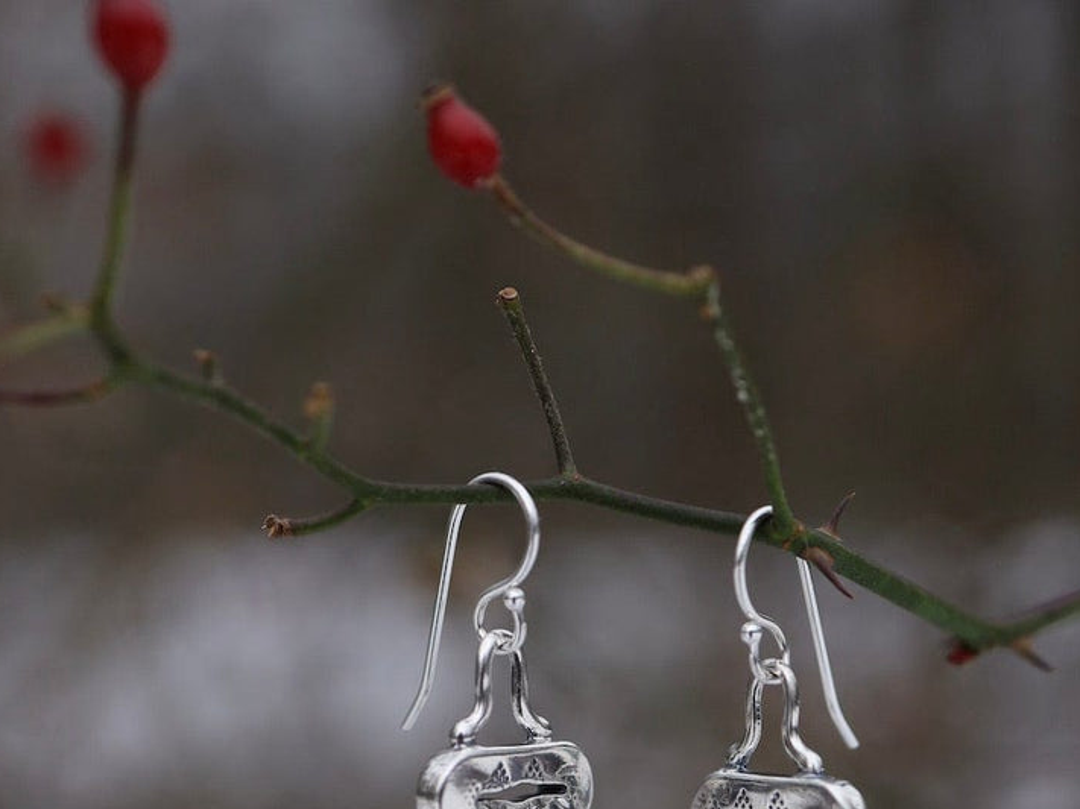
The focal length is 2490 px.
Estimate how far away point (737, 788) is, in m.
0.200
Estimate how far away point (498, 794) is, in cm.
20.4
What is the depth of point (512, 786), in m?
0.205
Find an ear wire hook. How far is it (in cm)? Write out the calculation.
Location: (488, 595)
Endpoints: (406, 729), (521, 486)
Size in pixels = √((521 − 406)² + (729 − 486)²) = 269 px
Actual size ≈ 2.3 cm
Depth = focal length × actual size ÷ size in pixels = 2490 × 2.3 ÷ 269 = 21.3 cm
